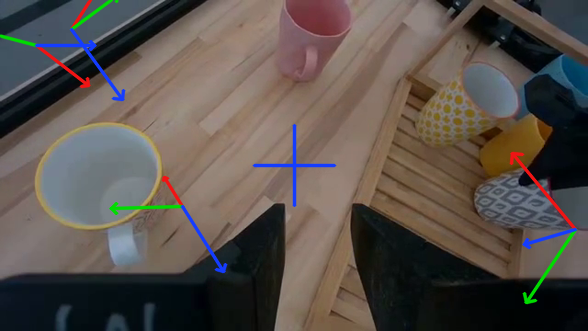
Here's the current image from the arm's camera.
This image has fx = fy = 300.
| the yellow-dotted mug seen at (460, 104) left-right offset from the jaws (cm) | right 18.9 |
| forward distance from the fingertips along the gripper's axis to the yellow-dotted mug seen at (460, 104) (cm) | 26.8 |
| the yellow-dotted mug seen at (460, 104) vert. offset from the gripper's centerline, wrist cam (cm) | up 0.5 |
